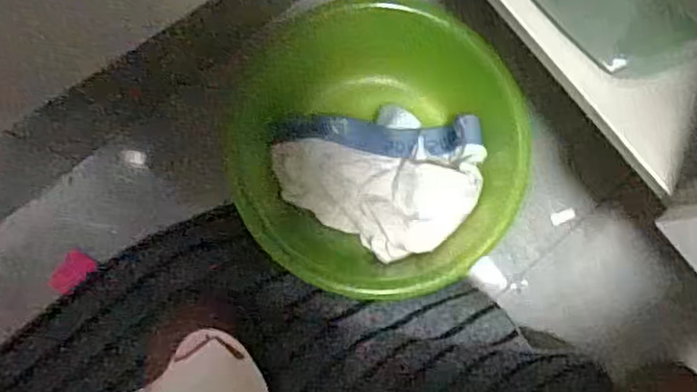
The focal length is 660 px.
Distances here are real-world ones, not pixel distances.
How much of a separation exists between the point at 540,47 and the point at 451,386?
15.15 inches

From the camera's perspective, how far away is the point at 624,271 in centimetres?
72.5

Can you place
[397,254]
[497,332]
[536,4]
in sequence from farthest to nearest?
[397,254] → [497,332] → [536,4]

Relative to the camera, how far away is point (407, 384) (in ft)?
2.237

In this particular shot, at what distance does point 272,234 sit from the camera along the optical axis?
618mm

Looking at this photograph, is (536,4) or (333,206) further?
(333,206)

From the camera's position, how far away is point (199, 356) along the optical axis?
26.0 centimetres

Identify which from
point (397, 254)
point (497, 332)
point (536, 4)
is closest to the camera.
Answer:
point (536, 4)

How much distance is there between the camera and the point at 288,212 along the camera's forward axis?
0.680m

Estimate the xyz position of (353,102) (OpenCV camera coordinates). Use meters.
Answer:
(0.006, -0.104, 0.733)

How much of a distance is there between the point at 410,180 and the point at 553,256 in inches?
7.87

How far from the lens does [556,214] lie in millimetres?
726

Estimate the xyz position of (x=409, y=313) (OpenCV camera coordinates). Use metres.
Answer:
(0.058, 0.113, 0.636)

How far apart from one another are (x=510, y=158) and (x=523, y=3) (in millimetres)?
218

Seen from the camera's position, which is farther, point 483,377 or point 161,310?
point 483,377

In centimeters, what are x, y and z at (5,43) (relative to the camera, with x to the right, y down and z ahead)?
(-24.7, -11.0, 48.7)

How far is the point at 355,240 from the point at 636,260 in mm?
318

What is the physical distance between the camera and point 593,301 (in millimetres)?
720

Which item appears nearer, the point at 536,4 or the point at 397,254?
the point at 536,4

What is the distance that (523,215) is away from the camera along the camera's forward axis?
72.2 centimetres

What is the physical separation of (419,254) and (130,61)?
33.1 cm

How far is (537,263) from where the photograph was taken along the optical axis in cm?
71.8

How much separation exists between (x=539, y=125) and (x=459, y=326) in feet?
0.832
